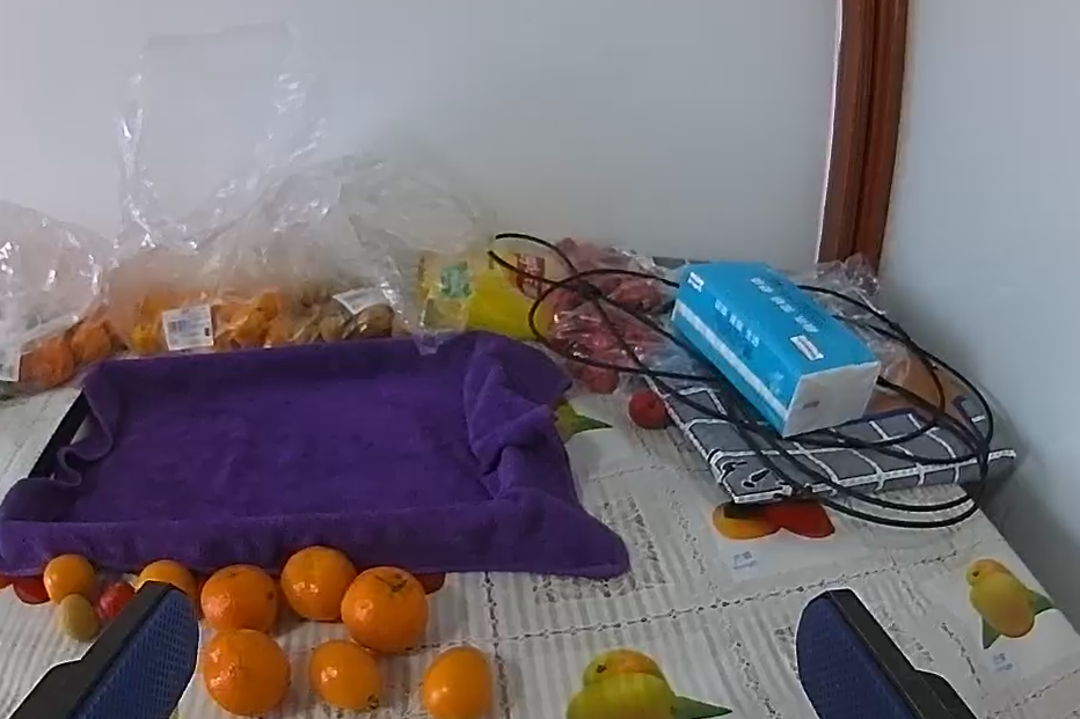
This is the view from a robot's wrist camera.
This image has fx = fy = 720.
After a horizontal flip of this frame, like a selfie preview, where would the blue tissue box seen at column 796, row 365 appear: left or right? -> left
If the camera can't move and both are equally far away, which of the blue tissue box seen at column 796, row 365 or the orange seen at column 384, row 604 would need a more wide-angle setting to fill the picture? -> the blue tissue box
